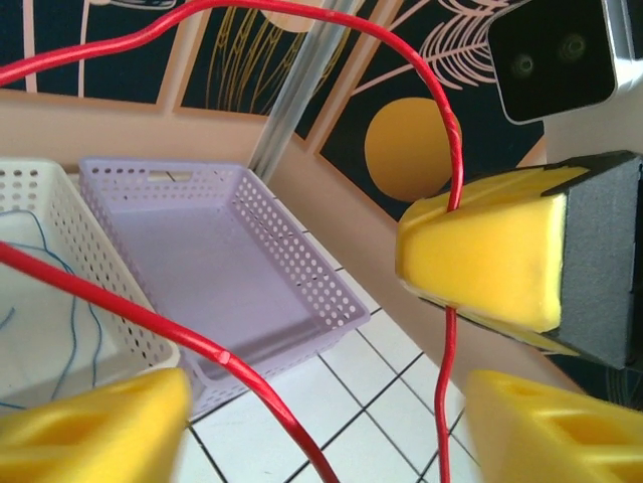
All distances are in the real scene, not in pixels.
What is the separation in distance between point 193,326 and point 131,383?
0.411 metres

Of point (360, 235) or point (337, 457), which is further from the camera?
point (360, 235)

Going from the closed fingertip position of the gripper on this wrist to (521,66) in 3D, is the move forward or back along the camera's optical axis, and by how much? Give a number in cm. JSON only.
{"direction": "forward", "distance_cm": 5.4}

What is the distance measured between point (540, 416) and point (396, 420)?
0.499m

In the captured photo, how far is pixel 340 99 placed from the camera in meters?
0.745

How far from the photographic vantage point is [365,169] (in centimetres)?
74.1

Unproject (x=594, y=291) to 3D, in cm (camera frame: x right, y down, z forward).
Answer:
(7.1, 1.2, 10.2)

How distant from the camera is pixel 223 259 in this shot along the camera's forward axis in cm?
58.3

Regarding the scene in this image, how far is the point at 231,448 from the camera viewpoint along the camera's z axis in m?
0.390

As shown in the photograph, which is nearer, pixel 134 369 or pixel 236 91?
pixel 134 369

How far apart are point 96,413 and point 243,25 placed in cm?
65.7

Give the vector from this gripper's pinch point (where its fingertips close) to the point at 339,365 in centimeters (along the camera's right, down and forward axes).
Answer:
(2.5, 13.2, 44.9)

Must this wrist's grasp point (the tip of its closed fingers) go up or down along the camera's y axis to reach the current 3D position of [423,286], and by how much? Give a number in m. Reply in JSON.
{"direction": "up", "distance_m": 0.023}

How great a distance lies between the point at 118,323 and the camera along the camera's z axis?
40.6cm

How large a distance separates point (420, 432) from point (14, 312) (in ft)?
1.604

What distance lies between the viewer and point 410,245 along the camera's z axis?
0.105 m

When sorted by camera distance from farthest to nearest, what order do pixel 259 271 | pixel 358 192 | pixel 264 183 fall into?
pixel 264 183 > pixel 358 192 > pixel 259 271

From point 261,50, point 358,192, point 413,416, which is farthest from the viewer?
point 358,192

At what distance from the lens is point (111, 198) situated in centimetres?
53.0

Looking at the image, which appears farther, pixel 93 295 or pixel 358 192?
pixel 358 192

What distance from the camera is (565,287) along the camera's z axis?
0.096 m

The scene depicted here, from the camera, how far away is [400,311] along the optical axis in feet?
2.408

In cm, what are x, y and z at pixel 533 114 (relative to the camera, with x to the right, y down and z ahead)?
(8.3, -5.0, 15.2)

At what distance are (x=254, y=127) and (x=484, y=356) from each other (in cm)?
60.0

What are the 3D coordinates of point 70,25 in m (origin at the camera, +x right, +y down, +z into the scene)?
(-0.287, -0.251, 0.453)

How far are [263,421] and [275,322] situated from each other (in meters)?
0.141

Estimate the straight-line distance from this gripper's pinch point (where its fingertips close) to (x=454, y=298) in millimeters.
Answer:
39
